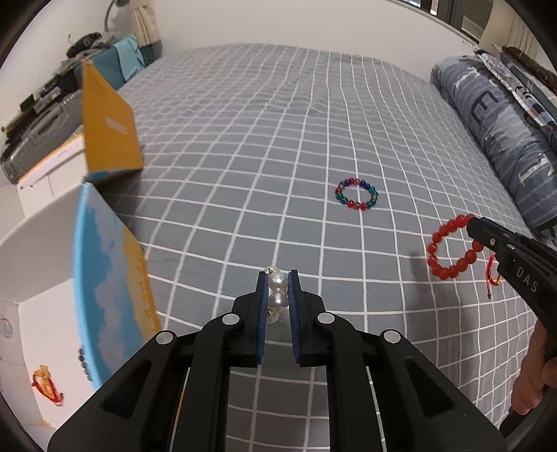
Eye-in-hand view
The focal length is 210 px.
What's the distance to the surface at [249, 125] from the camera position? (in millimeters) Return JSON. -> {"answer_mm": 400}
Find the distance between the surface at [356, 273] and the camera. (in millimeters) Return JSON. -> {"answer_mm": 222}
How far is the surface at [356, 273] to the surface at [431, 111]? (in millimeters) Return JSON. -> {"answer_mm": 773}
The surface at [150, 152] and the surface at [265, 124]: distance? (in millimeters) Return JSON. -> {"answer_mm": 238}
